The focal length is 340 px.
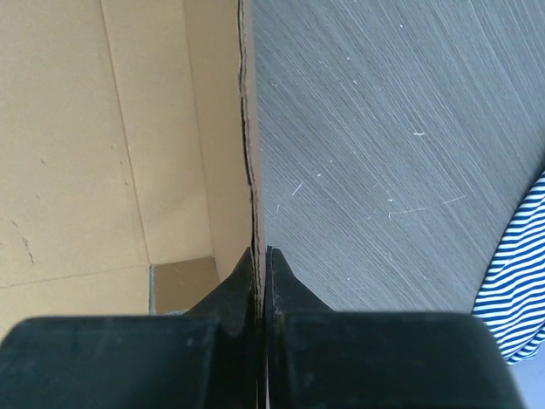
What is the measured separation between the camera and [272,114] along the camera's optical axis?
30.6cm

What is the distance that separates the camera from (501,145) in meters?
0.376

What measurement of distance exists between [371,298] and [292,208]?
0.497ft

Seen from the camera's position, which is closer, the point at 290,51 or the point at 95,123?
the point at 95,123

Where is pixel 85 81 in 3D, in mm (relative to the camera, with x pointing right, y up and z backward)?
(-142, 93, -256)

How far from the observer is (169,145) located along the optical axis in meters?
0.283

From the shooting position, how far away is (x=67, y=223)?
28.2cm

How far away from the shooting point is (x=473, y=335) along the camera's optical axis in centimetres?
3.3

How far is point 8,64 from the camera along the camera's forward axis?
9.54 inches

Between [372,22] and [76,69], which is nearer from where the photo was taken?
[76,69]

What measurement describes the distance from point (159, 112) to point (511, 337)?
48.4 centimetres

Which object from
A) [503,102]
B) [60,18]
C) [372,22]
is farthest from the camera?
[503,102]

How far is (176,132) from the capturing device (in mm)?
281

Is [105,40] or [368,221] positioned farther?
[368,221]

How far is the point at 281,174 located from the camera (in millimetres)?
324

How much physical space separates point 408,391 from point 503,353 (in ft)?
1.708

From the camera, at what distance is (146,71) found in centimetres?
26.4

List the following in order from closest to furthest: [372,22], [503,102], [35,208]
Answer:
1. [35,208]
2. [372,22]
3. [503,102]

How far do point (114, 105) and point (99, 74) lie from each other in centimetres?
2.4

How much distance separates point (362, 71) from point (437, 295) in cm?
28.0

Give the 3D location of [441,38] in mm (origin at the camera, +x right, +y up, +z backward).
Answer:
(159, 156, -325)

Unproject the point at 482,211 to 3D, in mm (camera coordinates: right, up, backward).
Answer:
(242, -8, -396)

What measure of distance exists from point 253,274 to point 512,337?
0.466 metres
